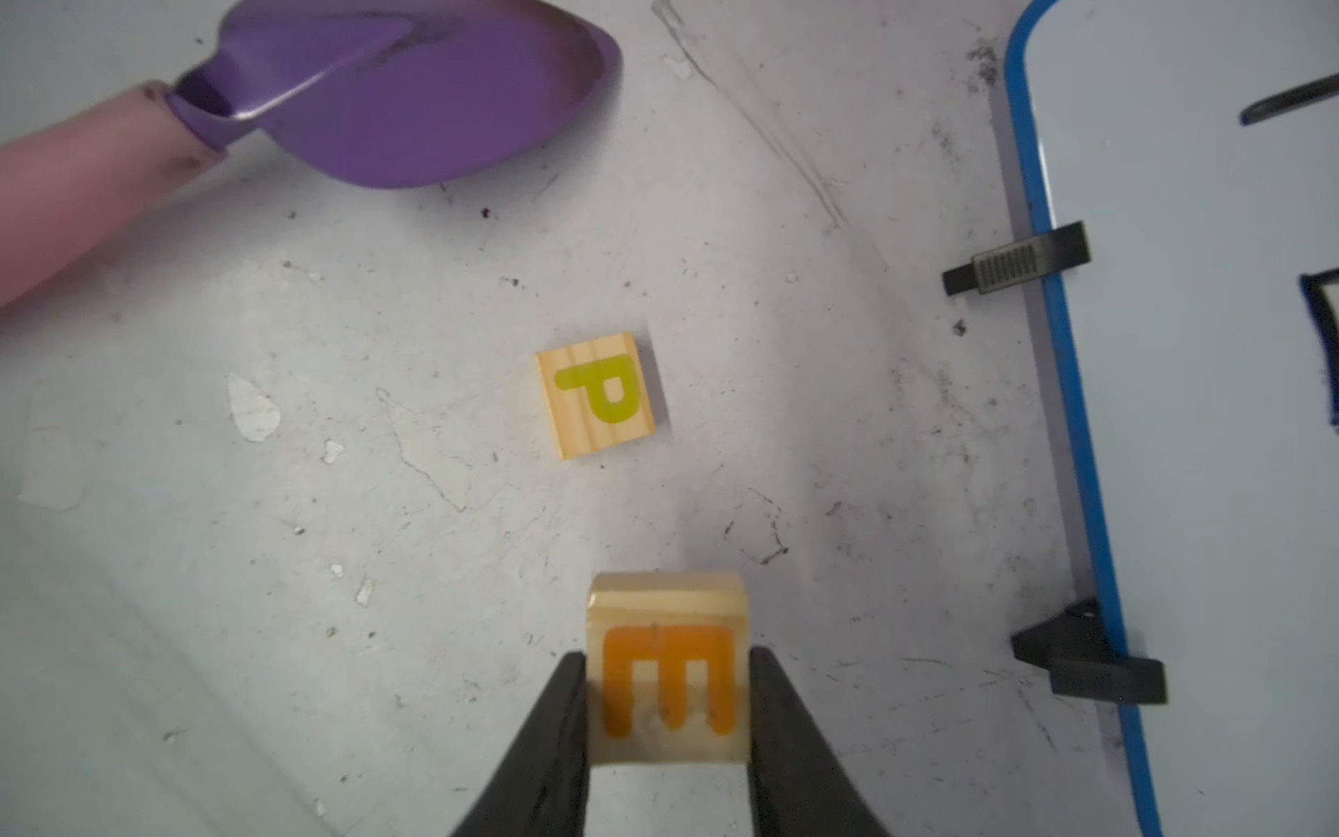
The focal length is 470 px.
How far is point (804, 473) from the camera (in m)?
0.168
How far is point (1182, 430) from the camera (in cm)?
16.1
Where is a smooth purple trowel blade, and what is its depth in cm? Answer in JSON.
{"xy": [443, 85], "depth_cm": 11.5}
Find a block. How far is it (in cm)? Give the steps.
Location: (667, 623)
Edges: (586, 668), (747, 666)
Size in pixels = √((747 − 586)² + (668 − 666)²) = 161 px
True size ≈ 2.8 cm
Distance from the camera = focal length × true size / size in pixels = 470 × 2.8 / 161 = 8.2 cm
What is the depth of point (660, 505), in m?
0.155
